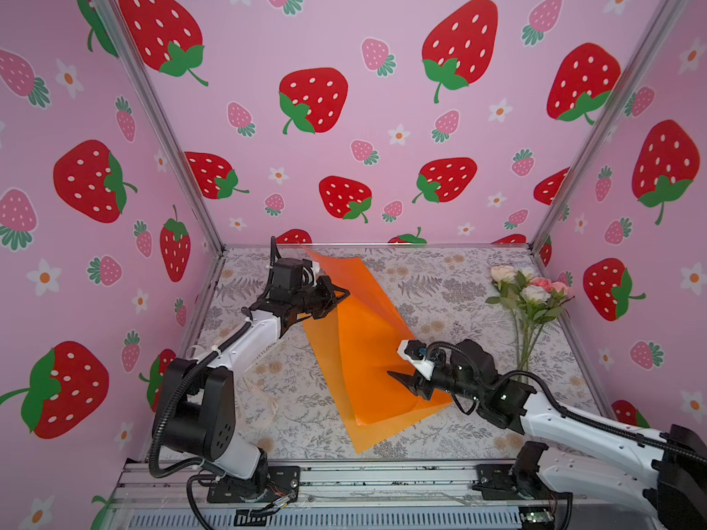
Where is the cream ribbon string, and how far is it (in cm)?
(276, 404), 86.1 cm
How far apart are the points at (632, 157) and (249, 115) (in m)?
0.994
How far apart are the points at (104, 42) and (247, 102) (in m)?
0.309
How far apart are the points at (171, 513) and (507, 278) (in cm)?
109.8
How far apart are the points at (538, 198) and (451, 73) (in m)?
0.539
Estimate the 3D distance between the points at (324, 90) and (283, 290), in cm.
54.5
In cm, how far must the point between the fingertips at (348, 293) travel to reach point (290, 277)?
21.1
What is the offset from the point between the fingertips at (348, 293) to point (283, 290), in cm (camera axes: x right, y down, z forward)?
-13.1, -1.2, -17.1
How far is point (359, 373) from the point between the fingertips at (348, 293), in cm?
23.1
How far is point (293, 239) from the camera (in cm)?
125.5
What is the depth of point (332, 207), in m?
1.160
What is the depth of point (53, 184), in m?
0.602
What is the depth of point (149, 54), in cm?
79.6
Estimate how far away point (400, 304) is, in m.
1.070
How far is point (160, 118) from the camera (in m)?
0.878
